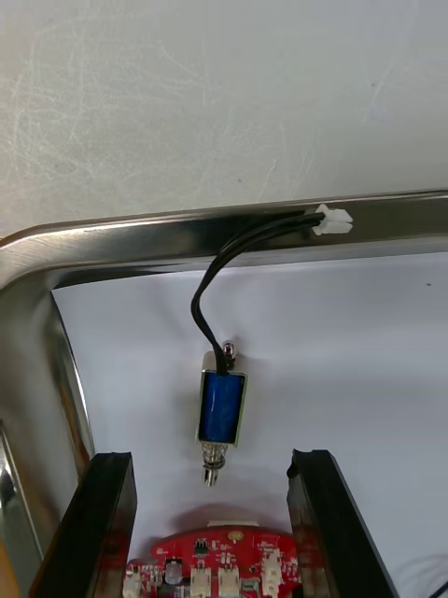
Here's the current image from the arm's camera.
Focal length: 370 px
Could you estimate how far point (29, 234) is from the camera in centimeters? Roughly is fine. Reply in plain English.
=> I'd estimate 9 cm.
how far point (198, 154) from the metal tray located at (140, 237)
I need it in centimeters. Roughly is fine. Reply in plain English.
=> 4 cm or so.
